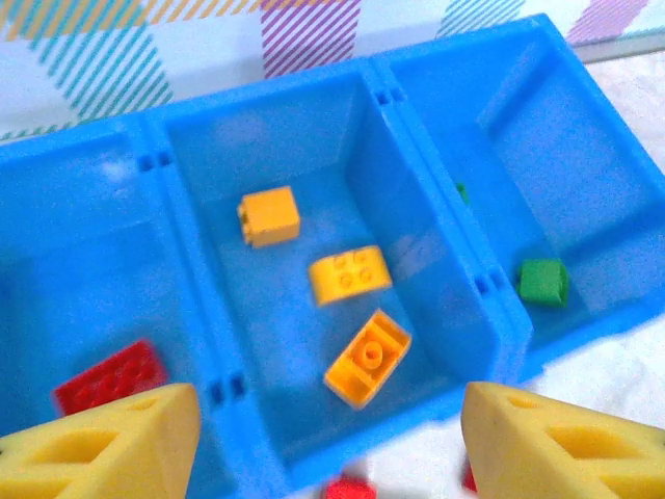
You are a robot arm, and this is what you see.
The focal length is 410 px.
Reading the objects left to right like words in a sentence, does the yellow brick @ (x=347, y=274) come after or before the red lego @ (x=132, y=371)?

after

Drawing a vertical divider line midway between the yellow-orange lego @ (x=377, y=348) and the red lego @ (x=132, y=371), which side of it is the yellow-orange lego @ (x=377, y=348) on, left or right?

right

